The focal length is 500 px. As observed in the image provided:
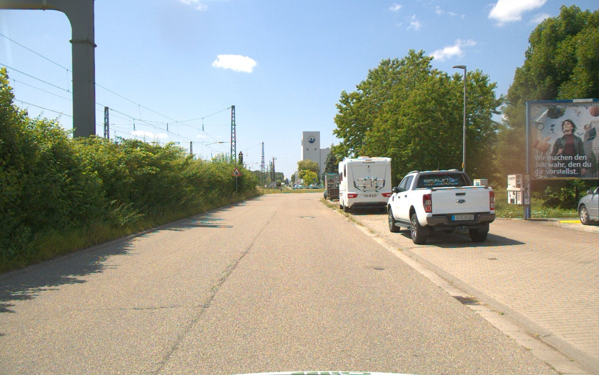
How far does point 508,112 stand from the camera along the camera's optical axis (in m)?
28.0

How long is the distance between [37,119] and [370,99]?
25.8 m

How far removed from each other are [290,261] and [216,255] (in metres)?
1.83

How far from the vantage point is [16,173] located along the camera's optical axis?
887 cm

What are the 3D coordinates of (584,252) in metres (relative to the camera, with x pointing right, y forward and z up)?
(5.61, 10.11, -1.29)

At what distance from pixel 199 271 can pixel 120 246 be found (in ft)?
13.7

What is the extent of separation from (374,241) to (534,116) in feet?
30.1

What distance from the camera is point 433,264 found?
958cm

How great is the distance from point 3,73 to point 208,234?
7204 millimetres

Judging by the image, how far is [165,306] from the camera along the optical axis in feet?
20.7

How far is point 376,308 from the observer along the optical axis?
6.31 metres

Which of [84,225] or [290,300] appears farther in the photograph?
[84,225]

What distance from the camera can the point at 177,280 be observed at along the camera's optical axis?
804 cm

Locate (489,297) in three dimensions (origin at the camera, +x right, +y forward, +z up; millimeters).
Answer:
(2510, 6820, -1459)

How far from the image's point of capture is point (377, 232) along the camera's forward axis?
16.1 m

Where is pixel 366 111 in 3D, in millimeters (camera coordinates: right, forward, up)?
(4392, 35570, 4913)

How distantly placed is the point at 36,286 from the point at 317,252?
584 centimetres

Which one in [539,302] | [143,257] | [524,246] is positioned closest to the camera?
[539,302]

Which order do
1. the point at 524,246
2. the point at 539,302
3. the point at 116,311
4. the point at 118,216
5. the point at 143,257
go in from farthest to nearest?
the point at 118,216 → the point at 524,246 → the point at 143,257 → the point at 539,302 → the point at 116,311

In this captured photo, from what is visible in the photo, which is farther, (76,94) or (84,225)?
(76,94)

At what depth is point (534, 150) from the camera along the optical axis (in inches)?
741

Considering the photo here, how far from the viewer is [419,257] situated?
10.5 metres

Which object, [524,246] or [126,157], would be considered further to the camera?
[126,157]
